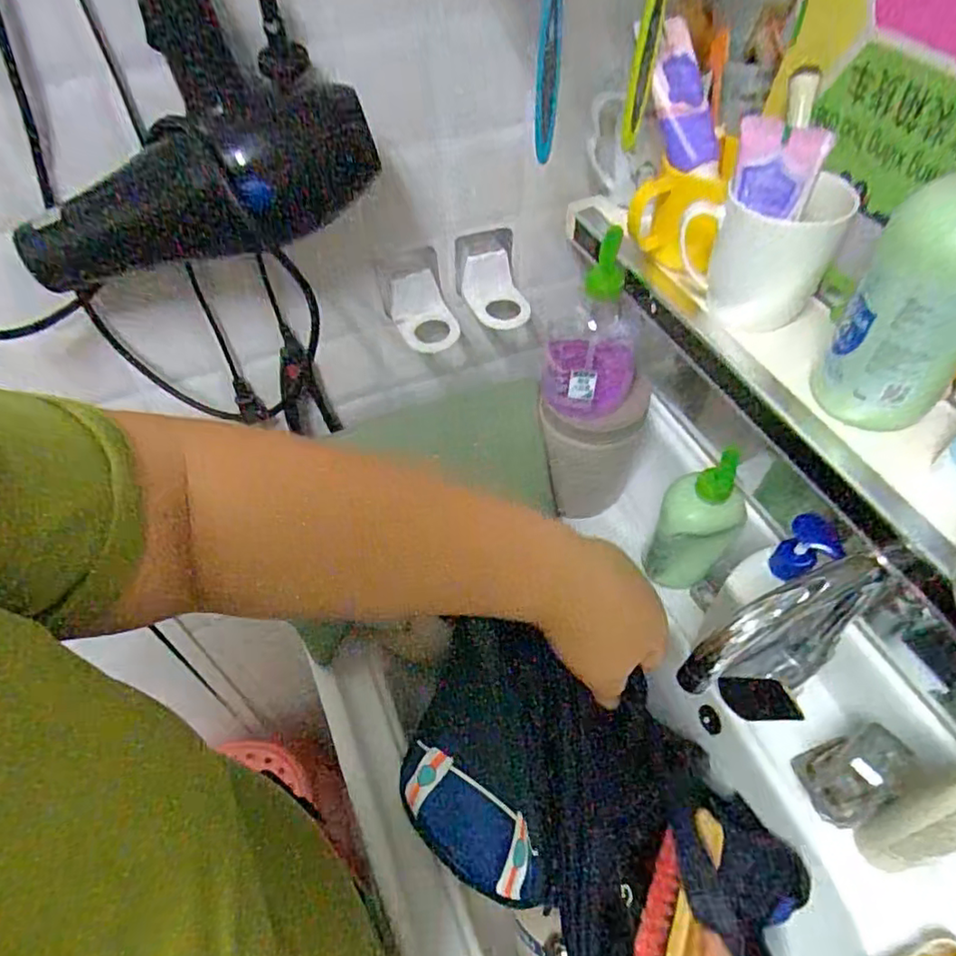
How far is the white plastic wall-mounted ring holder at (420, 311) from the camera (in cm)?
56.8
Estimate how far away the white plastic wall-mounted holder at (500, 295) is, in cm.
58.5
